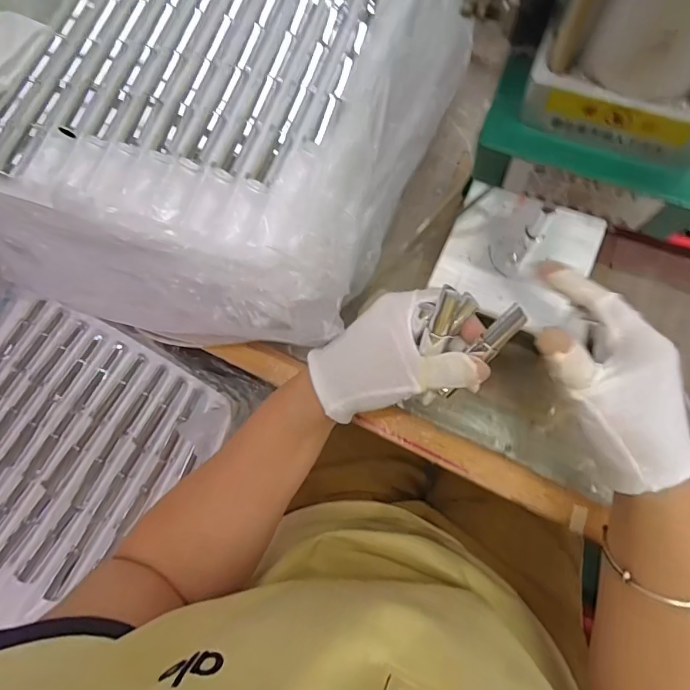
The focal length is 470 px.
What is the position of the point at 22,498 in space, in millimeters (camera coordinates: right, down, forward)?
(-336, 154, 541)

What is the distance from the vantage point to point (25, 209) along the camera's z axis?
379 mm

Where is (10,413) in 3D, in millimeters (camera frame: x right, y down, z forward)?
(-370, 70, 562)

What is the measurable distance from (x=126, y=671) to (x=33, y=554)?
0.375m

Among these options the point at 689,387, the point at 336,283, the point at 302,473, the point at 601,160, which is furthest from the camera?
the point at 689,387

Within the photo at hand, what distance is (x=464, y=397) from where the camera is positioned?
1.398ft

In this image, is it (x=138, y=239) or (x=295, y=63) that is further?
(x=295, y=63)

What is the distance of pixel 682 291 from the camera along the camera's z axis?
413 mm

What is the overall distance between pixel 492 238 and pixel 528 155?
0.691 ft

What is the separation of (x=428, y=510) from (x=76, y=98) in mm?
499

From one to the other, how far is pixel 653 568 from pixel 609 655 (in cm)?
7.7

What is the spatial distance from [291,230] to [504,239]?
0.186m

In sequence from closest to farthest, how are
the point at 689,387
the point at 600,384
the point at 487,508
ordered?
the point at 600,384 → the point at 689,387 → the point at 487,508

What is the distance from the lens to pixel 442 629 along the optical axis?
293 millimetres

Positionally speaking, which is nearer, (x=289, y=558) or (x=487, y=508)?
(x=289, y=558)

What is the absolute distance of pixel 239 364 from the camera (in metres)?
0.437

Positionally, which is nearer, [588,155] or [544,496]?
[588,155]

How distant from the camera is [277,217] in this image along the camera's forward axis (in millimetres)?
350

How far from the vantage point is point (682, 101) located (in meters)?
0.154

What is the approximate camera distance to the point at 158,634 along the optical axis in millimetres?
262

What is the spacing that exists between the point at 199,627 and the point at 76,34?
1.584ft

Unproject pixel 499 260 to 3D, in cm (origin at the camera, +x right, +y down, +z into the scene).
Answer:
(13.4, -7.5, 39.0)

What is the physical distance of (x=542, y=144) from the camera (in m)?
0.185
